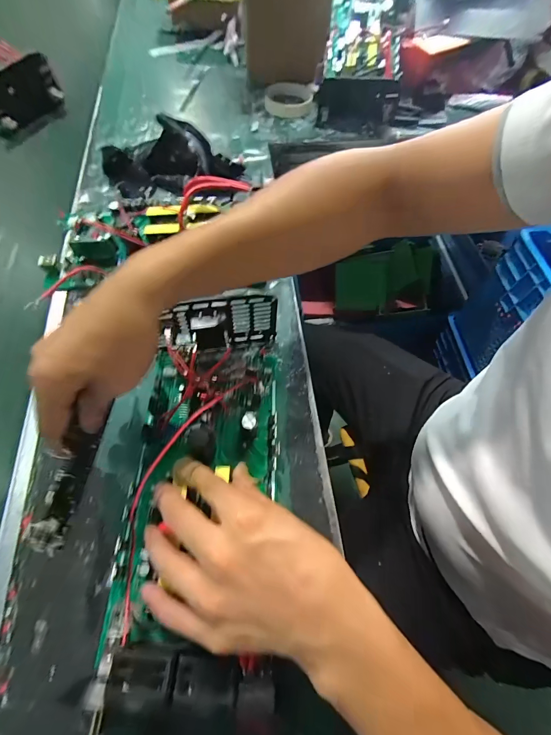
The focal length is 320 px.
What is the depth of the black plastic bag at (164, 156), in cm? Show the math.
Edge pixels: (122, 195), (242, 163)
Actual span ≈ 17.7 cm
Span in the image = √((242 − 122)² + (195 − 163)²) = 124 px
Depth = focal length × actual span ÷ span in the image = 320 × 17.7 ÷ 124 = 45.7 cm
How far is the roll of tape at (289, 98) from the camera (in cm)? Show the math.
Edge pixels: (263, 100), (313, 100)
Actual span ≈ 8.9 cm
Span in the image = 313 − 263 = 50 px
Depth = focal length × actual span ÷ span in the image = 320 × 8.9 ÷ 50 = 57.0 cm
